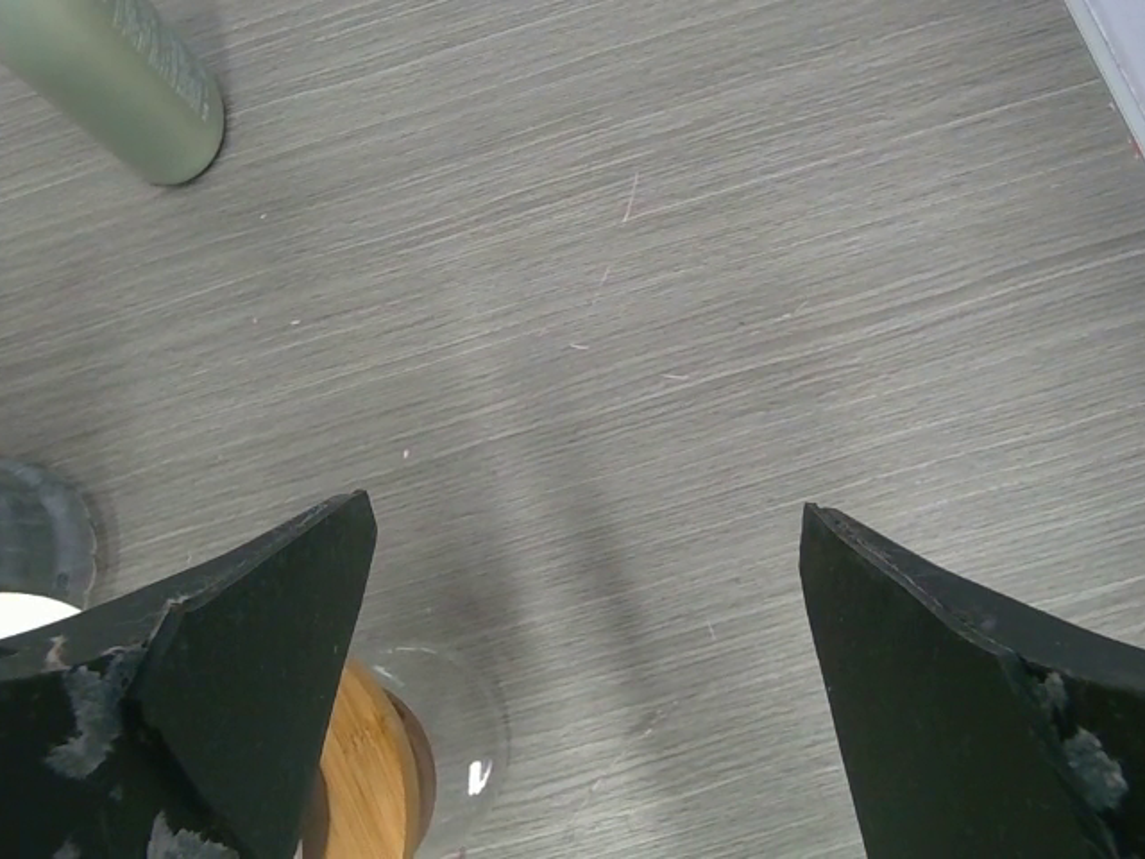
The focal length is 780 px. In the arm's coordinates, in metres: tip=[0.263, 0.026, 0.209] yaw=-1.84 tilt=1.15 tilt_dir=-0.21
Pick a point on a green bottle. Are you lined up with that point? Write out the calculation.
Green bottle: at (93, 52)
Spot straight below the gripper: (648, 586)
Offset right in the picture ≈ -0.226 m
Offset up in the picture ≈ 0.216 m
Picture right, in the arm's axes = (cos(yaw), sin(yaw)) = (cos(-1.84), sin(-1.84)) = (-0.266, -0.964)
Picture up, in the arm's axes = (-sin(yaw), cos(yaw)) = (0.964, -0.266)
Move = offset right * picture right + offset up * picture up = -0.226 * (-0.266, -0.964) + 0.216 * (0.964, -0.266) = (0.268, 0.160) m
New position = tip + move = (0.263, 0.026) + (0.268, 0.160) = (0.531, 0.186) m
Distance to move = sqrt(0.268^2 + 0.160^2) = 0.312 m
Lined up (within 0.02 m)? 0.312 >= 0.02, so no
